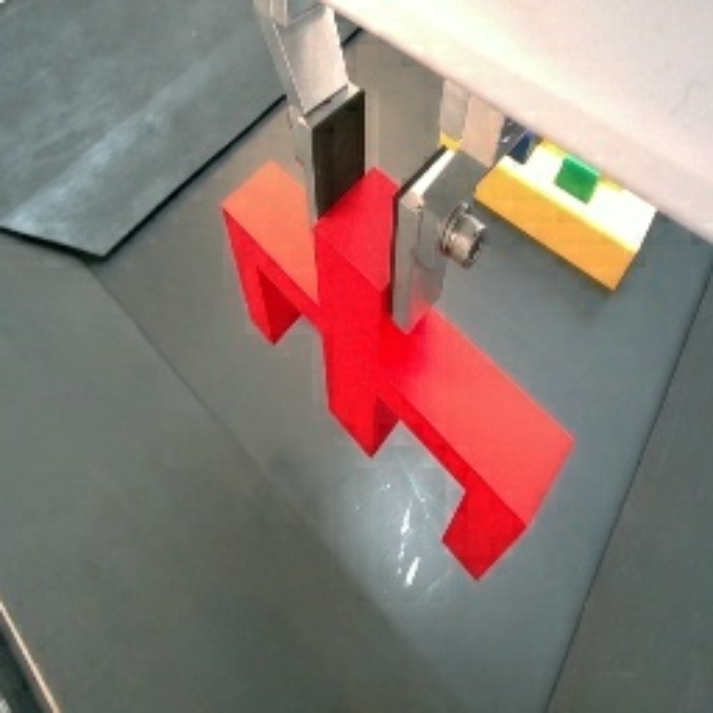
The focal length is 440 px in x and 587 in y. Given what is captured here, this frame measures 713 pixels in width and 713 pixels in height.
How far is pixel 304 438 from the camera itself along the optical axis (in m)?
0.415

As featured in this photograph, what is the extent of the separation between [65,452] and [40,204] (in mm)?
281

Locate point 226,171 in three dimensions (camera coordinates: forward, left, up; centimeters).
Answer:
(56.3, 15.8, 18.0)

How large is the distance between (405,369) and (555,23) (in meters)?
0.105

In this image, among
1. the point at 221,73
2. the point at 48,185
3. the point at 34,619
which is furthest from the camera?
the point at 221,73

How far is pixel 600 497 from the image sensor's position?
386 millimetres

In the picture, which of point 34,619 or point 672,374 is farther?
point 672,374

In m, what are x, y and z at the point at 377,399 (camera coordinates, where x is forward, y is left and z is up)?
(0.172, -0.011, -0.013)

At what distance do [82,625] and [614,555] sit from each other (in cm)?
38.1

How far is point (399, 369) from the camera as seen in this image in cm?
15.3

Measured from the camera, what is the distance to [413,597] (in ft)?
1.172

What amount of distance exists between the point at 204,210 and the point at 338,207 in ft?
1.440

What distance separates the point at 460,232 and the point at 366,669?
26.8 centimetres

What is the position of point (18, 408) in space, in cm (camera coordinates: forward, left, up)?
(30.4, 23.3, -2.8)

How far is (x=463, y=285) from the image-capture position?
48.2 cm

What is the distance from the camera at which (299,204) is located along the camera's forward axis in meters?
0.188

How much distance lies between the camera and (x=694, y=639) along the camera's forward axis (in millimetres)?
285

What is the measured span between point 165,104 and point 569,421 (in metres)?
0.534

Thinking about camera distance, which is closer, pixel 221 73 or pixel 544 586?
pixel 544 586

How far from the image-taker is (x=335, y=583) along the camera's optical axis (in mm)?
345

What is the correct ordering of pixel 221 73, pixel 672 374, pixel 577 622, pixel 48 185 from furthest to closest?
pixel 221 73
pixel 48 185
pixel 672 374
pixel 577 622

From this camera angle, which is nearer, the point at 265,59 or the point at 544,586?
the point at 544,586

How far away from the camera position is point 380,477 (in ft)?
1.306
